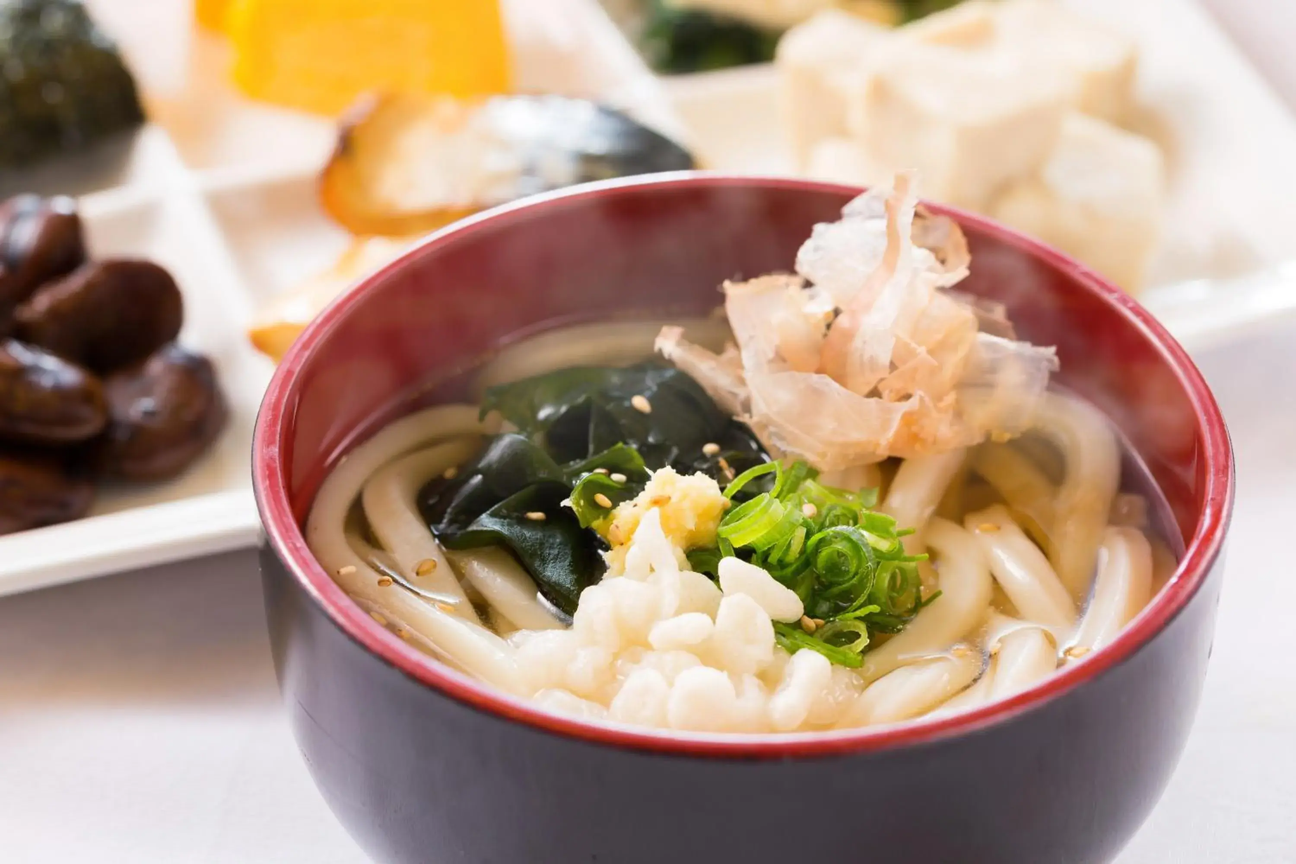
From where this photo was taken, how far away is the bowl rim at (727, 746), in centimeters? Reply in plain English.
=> In camera coordinates, the bowl rim at (727, 746) has a depth of 22.0 cm.
